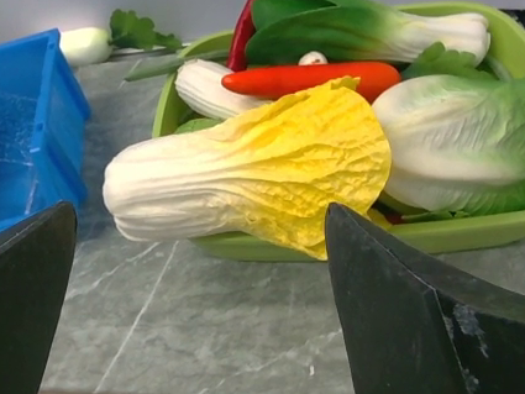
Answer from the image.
Question: Horizontal alignment with the green tray near [515, 48] requires moving which way, left or right?
A: right
B: left
Answer: A

Question: By how much should the gripper move forward to bring its tips level with the cabbage near [479, 145]?
A: 0.238 metres
B: 0.127 metres
Answer: B

Question: The cabbage near [479, 145] sits on which side of the fingers, left or right?
A: left
B: right
Answer: B

Question: How far to go forward till I'm level with the green tray near [515, 48]?
A: 1.128 metres
B: 0.720 metres
C: 0.294 metres
D: 0.460 metres
Answer: C

